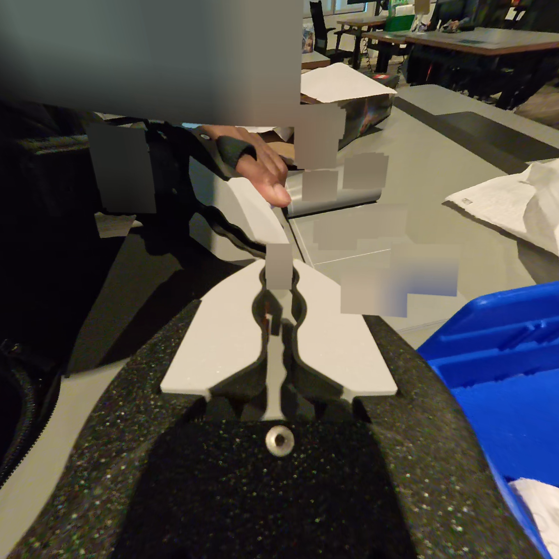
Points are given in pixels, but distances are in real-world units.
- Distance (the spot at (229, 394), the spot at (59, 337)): 23cm
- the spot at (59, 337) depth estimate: 20cm
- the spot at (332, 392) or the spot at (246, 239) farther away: the spot at (246, 239)
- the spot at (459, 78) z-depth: 215cm
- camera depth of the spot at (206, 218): 17cm
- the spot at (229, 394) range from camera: 7cm
